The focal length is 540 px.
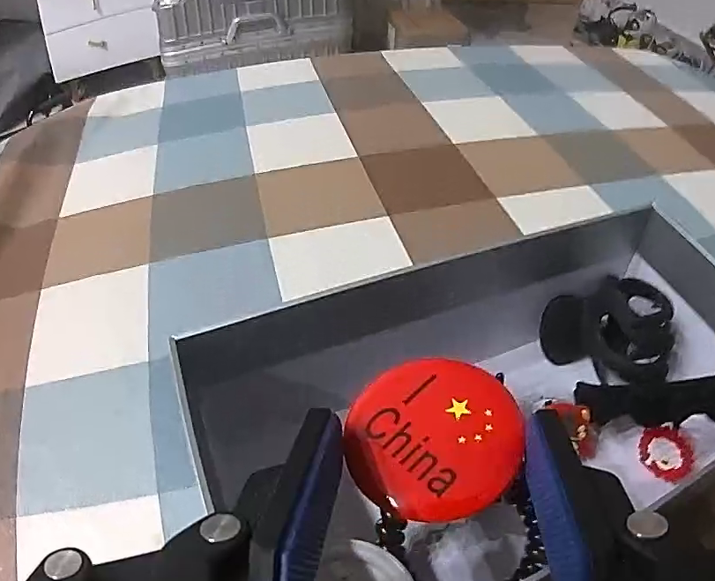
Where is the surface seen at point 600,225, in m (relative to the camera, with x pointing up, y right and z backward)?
(0.024, 0.087, -0.182)

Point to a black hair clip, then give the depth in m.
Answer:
(688,399), 0.141 m

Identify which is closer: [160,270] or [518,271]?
[518,271]

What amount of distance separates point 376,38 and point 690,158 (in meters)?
1.278

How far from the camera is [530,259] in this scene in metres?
0.180

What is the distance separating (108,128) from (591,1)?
6.722ft

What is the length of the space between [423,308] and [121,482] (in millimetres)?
128

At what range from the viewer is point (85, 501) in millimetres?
173

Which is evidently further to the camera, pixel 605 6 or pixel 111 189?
pixel 605 6

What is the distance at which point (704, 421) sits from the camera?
0.172 meters

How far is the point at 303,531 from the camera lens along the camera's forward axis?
82 millimetres

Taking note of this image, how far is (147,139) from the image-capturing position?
352mm

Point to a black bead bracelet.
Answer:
(477, 580)

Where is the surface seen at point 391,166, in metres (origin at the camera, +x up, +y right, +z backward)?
(0.074, 0.019, -0.319)

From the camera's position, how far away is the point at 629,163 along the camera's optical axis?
12.84 inches

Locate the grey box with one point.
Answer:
(398, 298)

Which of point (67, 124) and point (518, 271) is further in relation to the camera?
point (67, 124)

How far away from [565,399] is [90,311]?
215 millimetres

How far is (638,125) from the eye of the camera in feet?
1.205

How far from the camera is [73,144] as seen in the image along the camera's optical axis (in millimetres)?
354
